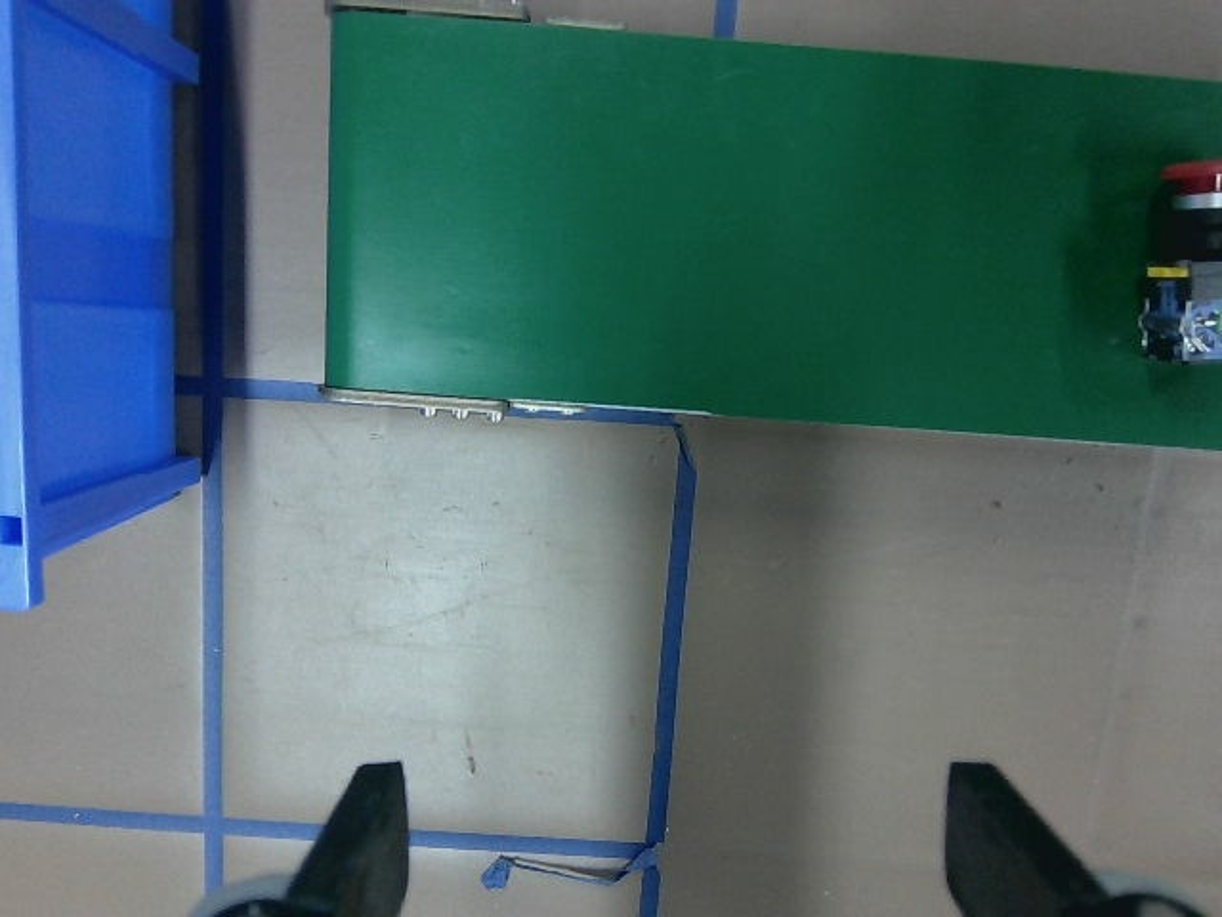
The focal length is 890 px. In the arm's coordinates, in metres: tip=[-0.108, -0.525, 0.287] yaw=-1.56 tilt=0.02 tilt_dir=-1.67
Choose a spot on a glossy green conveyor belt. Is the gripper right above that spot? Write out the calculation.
Glossy green conveyor belt: pixel (587, 218)
Spot straight below the gripper: (635, 507)
Error right in the picture ≈ -0.020 m
Error up in the picture ≈ 0.134 m
Picture right, in the arm's axes = (cos(yaw), sin(yaw)) = (cos(-1.56), sin(-1.56)) = (0.011, -1.000)
Picture up, in the arm's axes = (-sin(yaw), cos(yaw)) = (1.000, 0.011)
Move = error right × picture right + error up × picture up = -0.020 × (0.011, -1.000) + 0.134 × (1.000, 0.011) = (0.134, 0.021) m
Goal = tip + move = (-0.108, -0.525) + (0.134, 0.021) = (0.026, -0.504) m
Distance to move = √(0.134² + 0.021²) = 0.136 m
Lined up (within 0.02 m)? 0.136 ≥ 0.02, so no
